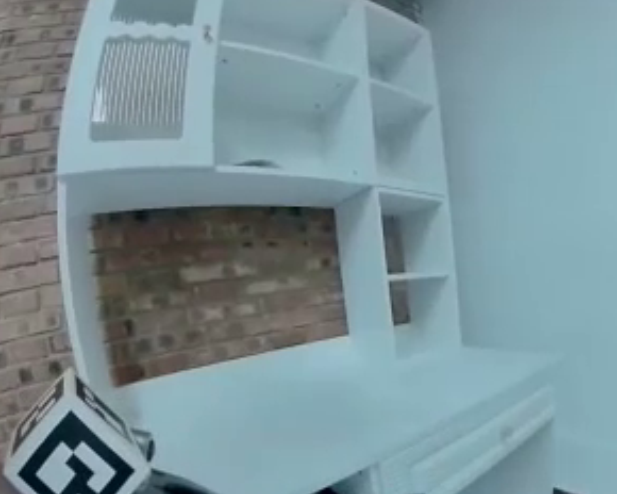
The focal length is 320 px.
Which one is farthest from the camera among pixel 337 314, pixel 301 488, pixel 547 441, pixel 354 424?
pixel 337 314

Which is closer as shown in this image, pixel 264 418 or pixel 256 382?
pixel 264 418

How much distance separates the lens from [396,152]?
1138 millimetres

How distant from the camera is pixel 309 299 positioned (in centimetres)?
106.3

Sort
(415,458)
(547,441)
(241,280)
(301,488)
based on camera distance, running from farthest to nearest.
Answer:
(241,280) > (547,441) > (415,458) > (301,488)

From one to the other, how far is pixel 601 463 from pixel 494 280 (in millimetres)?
789

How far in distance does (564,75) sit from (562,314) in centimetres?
81.6

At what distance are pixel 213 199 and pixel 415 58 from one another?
81.1 centimetres

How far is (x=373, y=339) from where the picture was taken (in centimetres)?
88.2

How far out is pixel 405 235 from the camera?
1.12 meters

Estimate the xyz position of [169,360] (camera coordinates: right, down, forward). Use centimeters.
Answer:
(-39.4, 28.3, 87.5)

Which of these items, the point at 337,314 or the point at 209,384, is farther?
the point at 337,314

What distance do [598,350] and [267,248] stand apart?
1.09 metres

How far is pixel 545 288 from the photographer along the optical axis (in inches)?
34.00

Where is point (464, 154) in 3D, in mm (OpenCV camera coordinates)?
(583, -398, 1203)

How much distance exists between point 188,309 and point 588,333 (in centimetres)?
120.2

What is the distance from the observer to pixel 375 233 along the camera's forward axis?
0.86 m

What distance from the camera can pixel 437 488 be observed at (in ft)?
1.27

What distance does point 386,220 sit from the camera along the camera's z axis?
1.18 metres

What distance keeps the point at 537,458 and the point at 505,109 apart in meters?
1.20

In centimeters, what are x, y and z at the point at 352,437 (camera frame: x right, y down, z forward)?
(4.9, 27.6, 42.0)

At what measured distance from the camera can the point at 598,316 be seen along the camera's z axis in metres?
0.69

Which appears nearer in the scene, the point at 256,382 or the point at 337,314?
the point at 256,382
